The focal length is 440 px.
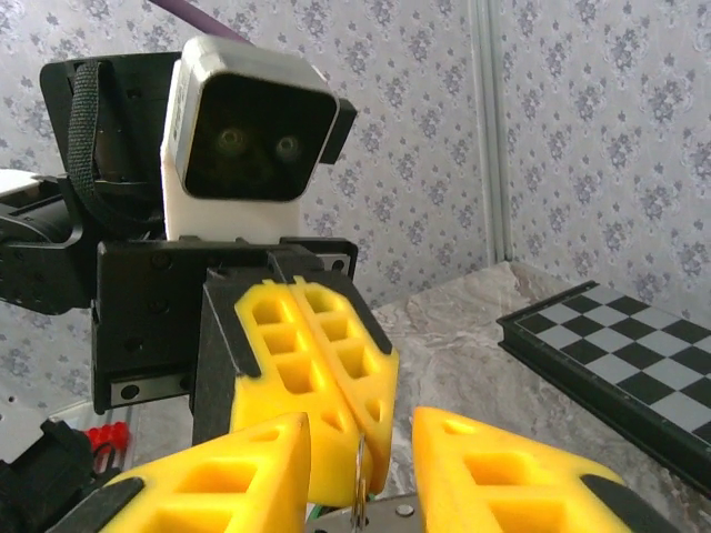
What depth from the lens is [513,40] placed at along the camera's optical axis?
72.8 centimetres

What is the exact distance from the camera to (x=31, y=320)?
0.646 m

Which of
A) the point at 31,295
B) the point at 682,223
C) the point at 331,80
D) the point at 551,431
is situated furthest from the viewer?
the point at 331,80

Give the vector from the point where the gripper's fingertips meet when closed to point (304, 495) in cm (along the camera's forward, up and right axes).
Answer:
(-0.6, -1.1, -1.2)

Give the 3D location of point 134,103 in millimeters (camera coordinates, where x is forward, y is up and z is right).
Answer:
(181, 69, -93)

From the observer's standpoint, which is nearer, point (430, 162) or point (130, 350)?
point (130, 350)

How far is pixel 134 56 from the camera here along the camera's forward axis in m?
0.175

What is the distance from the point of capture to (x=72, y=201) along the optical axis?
20.3 centimetres

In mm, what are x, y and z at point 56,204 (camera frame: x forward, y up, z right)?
(239, 35, -168)

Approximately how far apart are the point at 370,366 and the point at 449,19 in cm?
78.1

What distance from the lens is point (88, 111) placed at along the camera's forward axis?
179mm

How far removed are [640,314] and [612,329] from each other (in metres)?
0.051

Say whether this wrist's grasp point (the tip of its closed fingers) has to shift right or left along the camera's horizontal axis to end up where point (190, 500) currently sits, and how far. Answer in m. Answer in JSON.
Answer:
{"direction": "left", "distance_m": 0.024}

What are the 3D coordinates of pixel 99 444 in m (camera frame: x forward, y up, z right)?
(0.567, -0.235, -0.340)

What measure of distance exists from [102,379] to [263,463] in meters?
0.106

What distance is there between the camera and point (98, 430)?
58.4cm

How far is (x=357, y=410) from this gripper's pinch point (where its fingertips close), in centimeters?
1.7

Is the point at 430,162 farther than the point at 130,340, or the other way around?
the point at 430,162

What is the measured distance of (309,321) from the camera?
0.130 meters

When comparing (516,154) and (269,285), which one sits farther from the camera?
(516,154)

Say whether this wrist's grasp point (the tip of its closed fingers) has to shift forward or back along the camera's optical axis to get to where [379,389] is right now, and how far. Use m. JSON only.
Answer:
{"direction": "forward", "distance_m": 0.026}

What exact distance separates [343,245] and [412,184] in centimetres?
64.9

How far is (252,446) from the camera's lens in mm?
74

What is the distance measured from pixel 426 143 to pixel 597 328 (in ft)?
1.413

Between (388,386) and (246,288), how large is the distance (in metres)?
0.051

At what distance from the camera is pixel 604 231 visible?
0.672m

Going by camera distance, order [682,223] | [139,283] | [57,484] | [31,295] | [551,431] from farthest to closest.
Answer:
[682,223] → [551,431] → [57,484] → [31,295] → [139,283]
